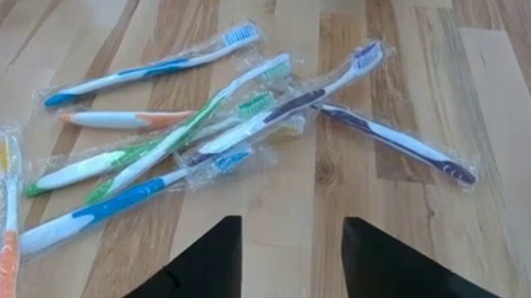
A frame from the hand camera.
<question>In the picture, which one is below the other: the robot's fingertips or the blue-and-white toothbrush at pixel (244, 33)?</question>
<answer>The robot's fingertips</answer>
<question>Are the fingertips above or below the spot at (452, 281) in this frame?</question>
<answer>Above</answer>
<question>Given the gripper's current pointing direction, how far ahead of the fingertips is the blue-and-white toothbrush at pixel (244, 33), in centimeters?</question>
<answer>About 29.5cm</answer>
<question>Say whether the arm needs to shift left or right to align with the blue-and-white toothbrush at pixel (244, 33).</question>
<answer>Left</answer>
